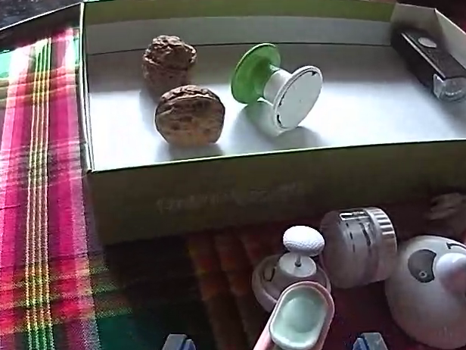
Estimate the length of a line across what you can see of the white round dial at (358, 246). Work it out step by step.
Actual size ≈ 2.6 cm
Edge pixels: (354, 209), (363, 285)
Size in pixels = √((363 − 354)² + (285 − 209)²) = 77 px
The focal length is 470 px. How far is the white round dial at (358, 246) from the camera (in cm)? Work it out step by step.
Depth = focal length × actual size ÷ size in pixels = 470 × 2.6 ÷ 77 = 15.9 cm
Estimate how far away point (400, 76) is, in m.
0.28
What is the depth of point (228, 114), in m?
0.22
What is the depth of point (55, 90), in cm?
22.0
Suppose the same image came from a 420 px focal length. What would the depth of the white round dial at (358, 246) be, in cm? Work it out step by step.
Depth = focal length × actual size ÷ size in pixels = 420 × 2.6 ÷ 77 = 14.2 cm
